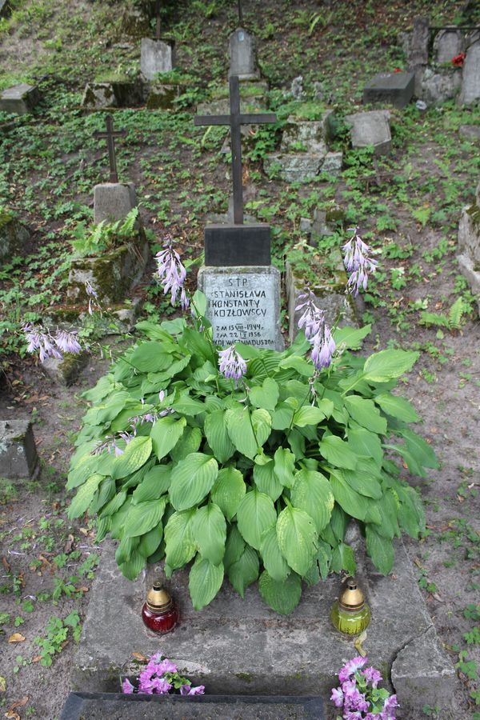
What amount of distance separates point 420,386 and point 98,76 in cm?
1056

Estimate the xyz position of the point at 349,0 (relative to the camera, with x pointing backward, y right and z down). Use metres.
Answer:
(-14.10, 2.88, -9.48)

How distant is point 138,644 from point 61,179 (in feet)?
25.0

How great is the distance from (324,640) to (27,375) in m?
4.08

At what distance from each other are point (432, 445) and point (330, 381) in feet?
5.17

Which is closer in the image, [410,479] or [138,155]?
[410,479]

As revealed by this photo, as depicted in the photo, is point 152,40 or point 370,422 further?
point 152,40

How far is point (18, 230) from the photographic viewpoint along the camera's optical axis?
277 inches

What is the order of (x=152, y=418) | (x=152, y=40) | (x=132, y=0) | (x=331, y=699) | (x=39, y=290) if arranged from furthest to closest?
(x=132, y=0), (x=152, y=40), (x=39, y=290), (x=152, y=418), (x=331, y=699)

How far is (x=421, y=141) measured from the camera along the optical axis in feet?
29.0

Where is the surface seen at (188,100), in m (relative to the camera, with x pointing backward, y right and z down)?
(-10.48, -1.01, -5.08)

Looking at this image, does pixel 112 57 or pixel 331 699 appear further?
pixel 112 57

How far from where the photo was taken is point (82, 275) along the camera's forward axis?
5.98 metres

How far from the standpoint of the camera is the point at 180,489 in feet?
8.66

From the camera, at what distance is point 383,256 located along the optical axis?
6.74 meters

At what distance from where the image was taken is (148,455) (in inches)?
113

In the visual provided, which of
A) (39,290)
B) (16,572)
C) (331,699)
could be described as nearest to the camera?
(331,699)

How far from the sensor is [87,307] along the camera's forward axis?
5.91 m

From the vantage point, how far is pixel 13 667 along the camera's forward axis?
308cm

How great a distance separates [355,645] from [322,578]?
36 cm

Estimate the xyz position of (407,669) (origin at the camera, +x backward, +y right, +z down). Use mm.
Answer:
(-2613, 818, 1510)

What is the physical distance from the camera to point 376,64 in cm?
1174

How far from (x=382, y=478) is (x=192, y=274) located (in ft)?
14.3
